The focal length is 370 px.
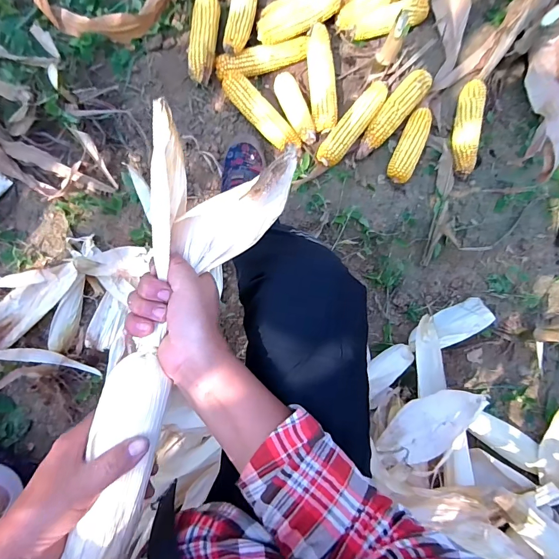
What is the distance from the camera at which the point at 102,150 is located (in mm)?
755

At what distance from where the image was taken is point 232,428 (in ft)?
1.038

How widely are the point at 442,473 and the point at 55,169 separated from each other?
0.929m

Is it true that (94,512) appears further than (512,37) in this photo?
No

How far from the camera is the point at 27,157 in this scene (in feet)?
2.318

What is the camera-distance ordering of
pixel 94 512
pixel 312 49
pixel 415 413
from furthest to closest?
pixel 312 49 > pixel 415 413 > pixel 94 512

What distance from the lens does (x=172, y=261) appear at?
338 mm

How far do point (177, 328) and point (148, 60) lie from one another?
700 millimetres

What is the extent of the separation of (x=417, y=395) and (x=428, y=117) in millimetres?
567

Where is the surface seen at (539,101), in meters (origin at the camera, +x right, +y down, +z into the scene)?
(0.526, -0.360, 0.750)

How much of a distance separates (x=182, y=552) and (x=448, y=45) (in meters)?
0.993

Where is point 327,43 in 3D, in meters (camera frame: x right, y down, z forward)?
(0.095, -0.466, 0.733)

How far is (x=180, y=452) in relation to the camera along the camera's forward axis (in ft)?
2.258

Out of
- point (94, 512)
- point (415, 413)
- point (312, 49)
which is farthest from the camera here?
point (312, 49)

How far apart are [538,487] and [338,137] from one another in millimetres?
775

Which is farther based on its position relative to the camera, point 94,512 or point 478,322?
point 478,322

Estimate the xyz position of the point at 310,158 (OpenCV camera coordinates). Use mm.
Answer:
(65, -255, 782)

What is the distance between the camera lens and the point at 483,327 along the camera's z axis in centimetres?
72.3

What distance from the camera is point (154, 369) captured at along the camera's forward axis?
0.320 metres

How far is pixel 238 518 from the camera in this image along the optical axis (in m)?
0.365

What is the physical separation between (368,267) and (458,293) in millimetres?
202

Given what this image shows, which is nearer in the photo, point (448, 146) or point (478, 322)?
point (478, 322)

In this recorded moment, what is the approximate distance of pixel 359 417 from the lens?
14.53 inches
